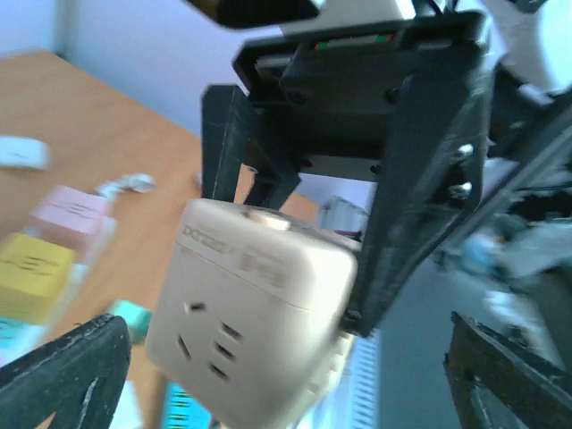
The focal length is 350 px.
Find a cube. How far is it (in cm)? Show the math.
Location: (34, 264)
Endpoints: (18, 320), (41, 239)
Size in the image = √((41 - 18)² + (320 - 239)²) = 84 px
Physical size ≈ 8.2 cm
Distance = focal length · physical size / size in the image = 350 · 8.2 / 84 = 34.2 cm
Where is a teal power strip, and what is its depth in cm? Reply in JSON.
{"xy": [183, 413], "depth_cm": 35.5}
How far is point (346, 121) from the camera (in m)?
0.15
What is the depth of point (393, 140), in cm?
10.4
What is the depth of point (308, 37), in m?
0.14
